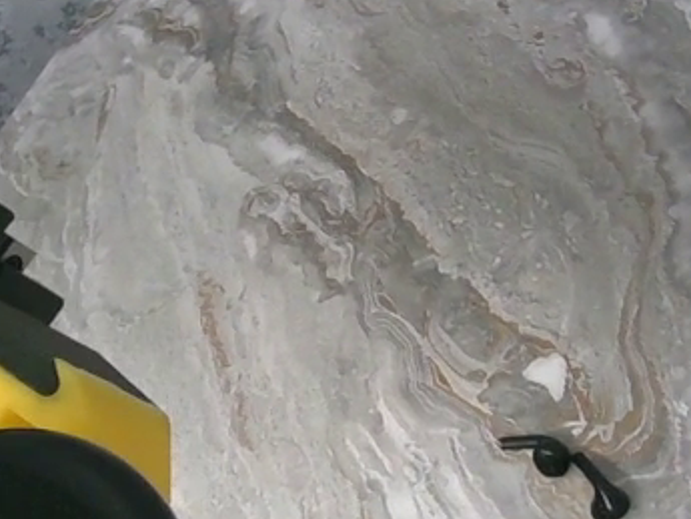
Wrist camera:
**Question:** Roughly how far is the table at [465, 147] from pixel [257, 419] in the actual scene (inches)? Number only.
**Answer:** 7.3

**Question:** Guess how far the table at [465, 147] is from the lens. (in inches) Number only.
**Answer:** 16.8

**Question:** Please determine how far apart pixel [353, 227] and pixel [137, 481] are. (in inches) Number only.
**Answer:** 13.7

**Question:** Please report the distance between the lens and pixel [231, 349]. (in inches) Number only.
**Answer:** 17.8

